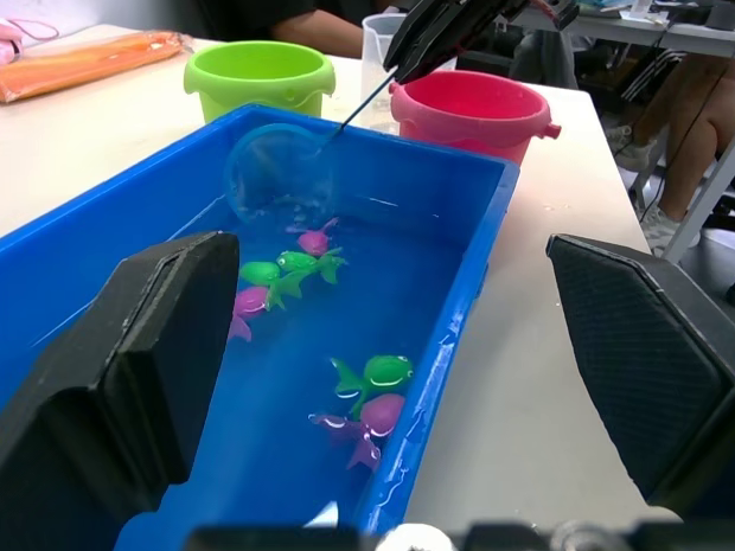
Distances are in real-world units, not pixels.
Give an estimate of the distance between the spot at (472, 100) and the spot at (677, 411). around 34.0 centimetres
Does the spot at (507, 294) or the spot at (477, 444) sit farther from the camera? the spot at (507, 294)
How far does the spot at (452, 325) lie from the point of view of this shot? around 17.5 centimetres
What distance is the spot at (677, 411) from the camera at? around 6.2 centimetres
